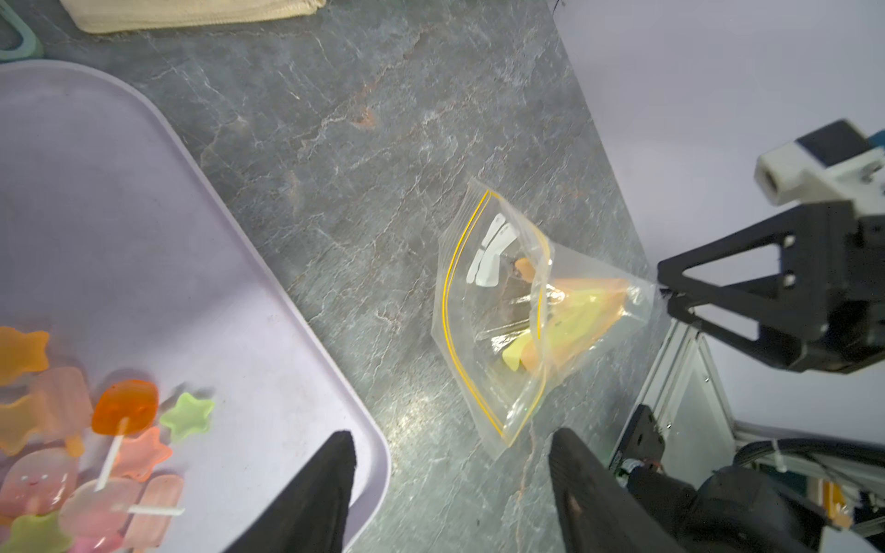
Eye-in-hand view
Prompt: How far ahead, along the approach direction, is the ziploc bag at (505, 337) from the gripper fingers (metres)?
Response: about 0.156m

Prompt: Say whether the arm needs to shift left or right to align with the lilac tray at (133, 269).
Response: left

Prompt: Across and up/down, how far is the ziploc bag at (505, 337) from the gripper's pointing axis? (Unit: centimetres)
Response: 5.3cm to the right and 8.1cm down

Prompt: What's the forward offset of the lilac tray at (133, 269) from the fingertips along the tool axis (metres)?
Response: about 0.073m

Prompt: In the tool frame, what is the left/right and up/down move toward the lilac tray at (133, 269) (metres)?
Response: 0.151m to the left and 0.021m up

